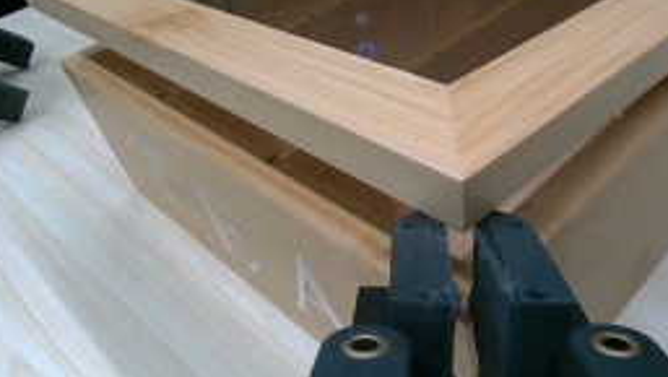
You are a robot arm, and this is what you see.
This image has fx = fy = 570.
distance from camera to point (136, 375) (mm)?
=> 215 mm from the camera.
I'd like the distance from the camera to point (253, 162). In mm, please.
=> Estimated at 171 mm.
Is the tea box lid @ (287, 68) nearer than 300 mm to the camera or not? (Y/N)
=> Y.
Let me know the depth of point (263, 68). In mm, please.
=> Close to 144 mm.
What's the depth to point (505, 144) (mm)?
=> Somewhere near 89 mm.
Which is nearer to the camera, would you say: point (396, 136) or point (591, 40)?
=> point (396, 136)
